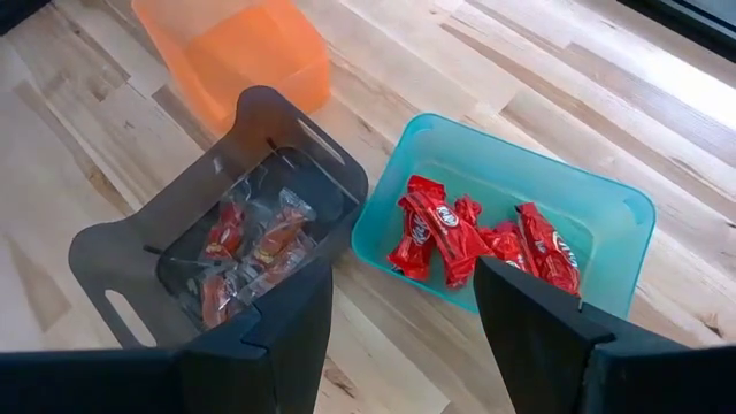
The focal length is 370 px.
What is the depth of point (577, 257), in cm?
31.1
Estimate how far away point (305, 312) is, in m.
0.075
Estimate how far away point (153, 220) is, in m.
0.315
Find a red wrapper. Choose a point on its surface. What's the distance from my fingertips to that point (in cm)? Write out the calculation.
Where the fingertips would meet: at (411, 273), depth ≈ 10.9 cm
Red wrapper: at (553, 257), depth ≈ 29.0 cm
Ahead = object depth - fingertip depth = 29.0 - 10.9 = 18.1 cm
Right of the fingertips ≈ 12.9 cm
Down from the fingertips ≈ 1.8 cm
Total distance = sqrt(ahead^2 + right^2 + down^2) = sqrt(18.1^2 + 12.9^2 + 1.8^2) = 22.3 cm
